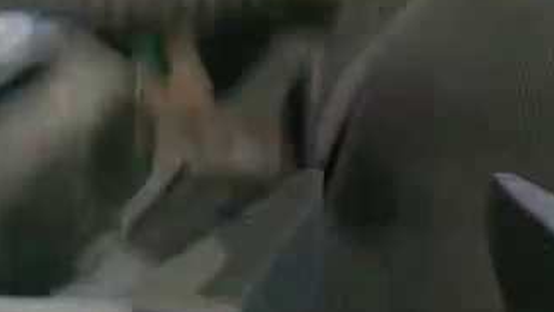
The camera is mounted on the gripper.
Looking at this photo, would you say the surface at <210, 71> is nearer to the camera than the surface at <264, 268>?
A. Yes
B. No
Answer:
B
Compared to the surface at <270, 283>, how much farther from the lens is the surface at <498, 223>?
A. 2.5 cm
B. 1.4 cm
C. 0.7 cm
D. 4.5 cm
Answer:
A
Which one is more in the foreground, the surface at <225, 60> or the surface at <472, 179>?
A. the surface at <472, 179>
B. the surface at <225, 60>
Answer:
B
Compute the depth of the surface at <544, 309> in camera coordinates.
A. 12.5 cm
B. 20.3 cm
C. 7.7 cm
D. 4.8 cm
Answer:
C
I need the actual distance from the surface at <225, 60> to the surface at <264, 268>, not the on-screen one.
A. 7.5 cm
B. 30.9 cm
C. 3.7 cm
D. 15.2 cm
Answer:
A
